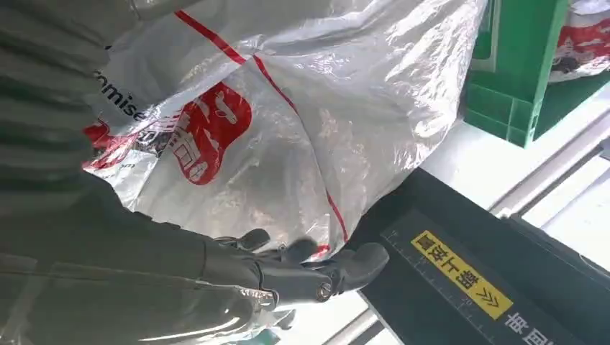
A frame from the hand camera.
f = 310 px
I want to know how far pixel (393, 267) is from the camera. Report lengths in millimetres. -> 275 millimetres
